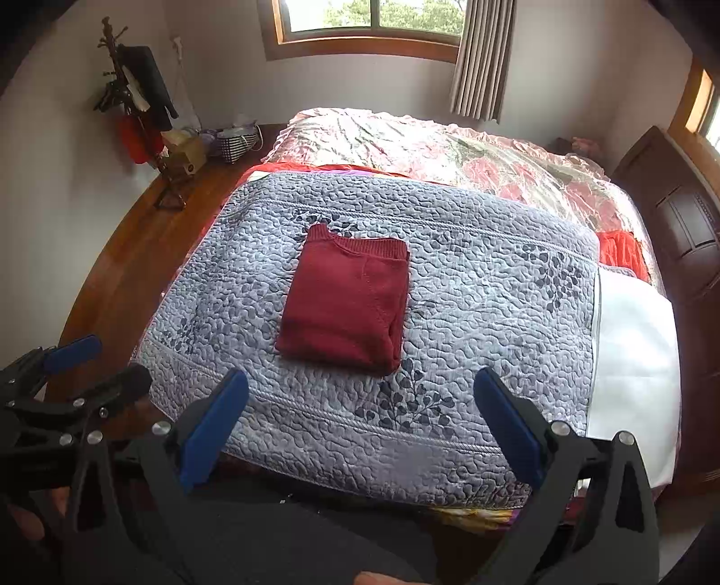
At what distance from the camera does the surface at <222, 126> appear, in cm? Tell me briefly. The camera is separated from the surface at <222, 126> by 211.1 centimetres.
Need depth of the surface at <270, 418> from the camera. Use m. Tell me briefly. The distance between the lens and the surface at <270, 418> is 0.493 metres.
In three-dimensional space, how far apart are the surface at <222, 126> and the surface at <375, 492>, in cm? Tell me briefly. Taking depth into account, the surface at <222, 126> and the surface at <375, 492> are 300.3 centimetres apart.
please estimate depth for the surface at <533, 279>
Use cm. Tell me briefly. Seen from the camera, the surface at <533, 279> lies at a depth of 56.5 centimetres.
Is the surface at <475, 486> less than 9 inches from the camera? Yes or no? No.
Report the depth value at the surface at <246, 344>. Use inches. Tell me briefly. In camera coordinates, the surface at <246, 344> has a depth of 21.2 inches.
